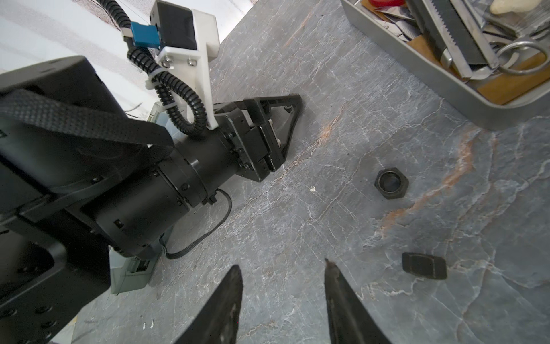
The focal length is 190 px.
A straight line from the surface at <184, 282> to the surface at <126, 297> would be 23 cm long.
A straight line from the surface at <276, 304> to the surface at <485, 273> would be 16 cm long.
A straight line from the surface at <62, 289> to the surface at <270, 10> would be 42 cm long.
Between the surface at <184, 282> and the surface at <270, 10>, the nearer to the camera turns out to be the surface at <184, 282>.
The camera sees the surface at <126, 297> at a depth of 40 cm.
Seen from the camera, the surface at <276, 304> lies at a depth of 19 cm.
